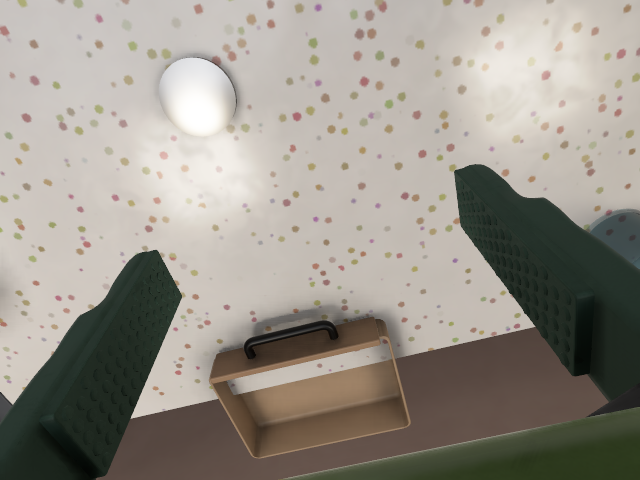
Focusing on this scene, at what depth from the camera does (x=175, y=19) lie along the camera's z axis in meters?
0.306

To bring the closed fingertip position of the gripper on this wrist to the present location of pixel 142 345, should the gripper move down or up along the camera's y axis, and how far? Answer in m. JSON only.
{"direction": "down", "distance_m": 0.032}

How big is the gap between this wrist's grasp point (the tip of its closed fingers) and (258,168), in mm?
231

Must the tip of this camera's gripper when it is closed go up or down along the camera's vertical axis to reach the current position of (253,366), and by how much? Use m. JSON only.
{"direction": "down", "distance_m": 0.131}

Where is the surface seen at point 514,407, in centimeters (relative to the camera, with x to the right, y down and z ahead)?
(46.0, 39.6, 97.7)

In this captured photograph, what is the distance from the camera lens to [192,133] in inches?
13.40

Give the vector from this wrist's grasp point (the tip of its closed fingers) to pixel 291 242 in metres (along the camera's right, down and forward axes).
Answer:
(-0.024, 0.003, 0.254)

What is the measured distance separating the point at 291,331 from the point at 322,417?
183 mm

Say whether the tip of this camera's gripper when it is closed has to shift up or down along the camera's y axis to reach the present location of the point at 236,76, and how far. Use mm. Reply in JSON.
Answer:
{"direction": "up", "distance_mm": 128}

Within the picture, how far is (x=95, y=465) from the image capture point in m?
0.093

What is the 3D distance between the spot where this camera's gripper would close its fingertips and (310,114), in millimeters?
222

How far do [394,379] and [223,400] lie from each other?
20.9 centimetres

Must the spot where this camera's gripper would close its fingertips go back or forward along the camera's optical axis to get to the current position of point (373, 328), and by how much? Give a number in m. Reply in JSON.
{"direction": "forward", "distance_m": 0.279}

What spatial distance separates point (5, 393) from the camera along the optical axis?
18.95 inches

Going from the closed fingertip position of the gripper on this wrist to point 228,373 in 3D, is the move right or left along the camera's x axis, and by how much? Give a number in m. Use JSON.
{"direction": "left", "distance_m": 0.090}

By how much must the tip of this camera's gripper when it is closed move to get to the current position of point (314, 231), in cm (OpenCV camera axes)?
(-0.1, -0.7, 24.9)

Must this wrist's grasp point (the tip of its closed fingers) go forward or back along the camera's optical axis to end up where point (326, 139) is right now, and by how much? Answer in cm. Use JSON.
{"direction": "forward", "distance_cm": 20.7}

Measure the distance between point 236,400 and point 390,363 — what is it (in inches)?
7.57

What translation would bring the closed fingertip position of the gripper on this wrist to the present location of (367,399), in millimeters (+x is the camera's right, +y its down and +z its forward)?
(65, 207, 389)

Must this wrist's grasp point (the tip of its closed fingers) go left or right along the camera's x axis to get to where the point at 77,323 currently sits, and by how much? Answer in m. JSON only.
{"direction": "left", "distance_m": 0.063}
